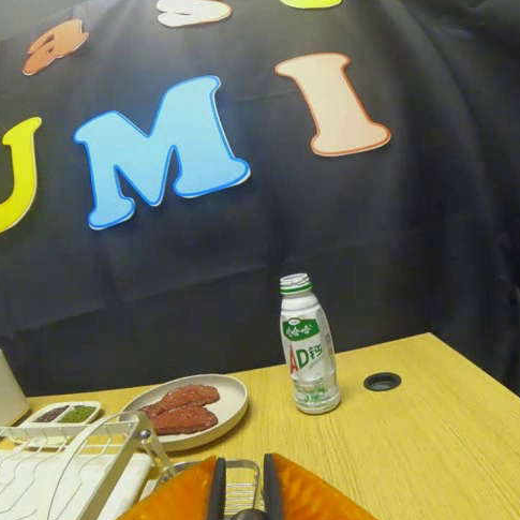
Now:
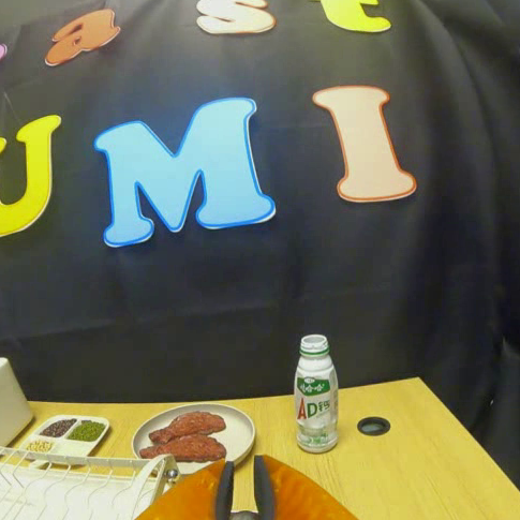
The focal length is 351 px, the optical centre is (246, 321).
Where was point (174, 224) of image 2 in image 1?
[153, 199]
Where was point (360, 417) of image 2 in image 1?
[366, 374]
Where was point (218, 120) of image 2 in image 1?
[185, 99]
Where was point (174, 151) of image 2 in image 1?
[147, 132]
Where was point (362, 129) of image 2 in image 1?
[327, 90]
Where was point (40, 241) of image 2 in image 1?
[30, 235]
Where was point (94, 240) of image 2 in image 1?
[80, 226]
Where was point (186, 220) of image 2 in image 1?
[164, 193]
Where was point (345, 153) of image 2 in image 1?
[314, 114]
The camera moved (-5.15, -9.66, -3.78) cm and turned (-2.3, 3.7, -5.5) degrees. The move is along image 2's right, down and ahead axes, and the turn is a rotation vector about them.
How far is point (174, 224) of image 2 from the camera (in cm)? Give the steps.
Match in image 1: (153, 199)
Lens distortion: too large to triangulate
Depth by eye ≈ 62.7 cm
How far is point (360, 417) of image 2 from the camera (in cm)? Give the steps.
Match in image 1: (366, 374)
Lens distortion: too large to triangulate
Depth by eye ≈ 55.7 cm
